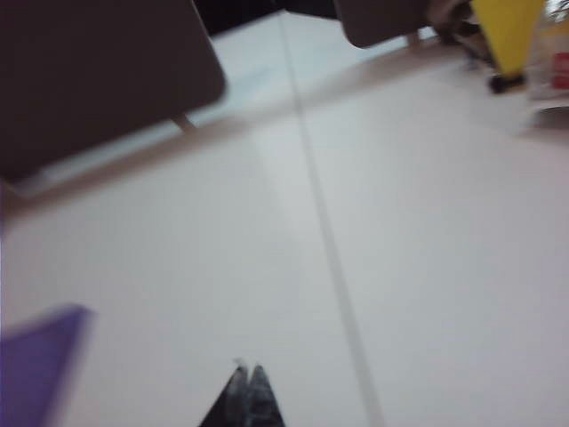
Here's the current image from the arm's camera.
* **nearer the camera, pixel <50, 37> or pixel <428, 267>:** pixel <428, 267>
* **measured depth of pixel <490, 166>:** 34 cm
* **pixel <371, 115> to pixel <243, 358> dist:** 34 cm
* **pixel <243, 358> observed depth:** 28 cm
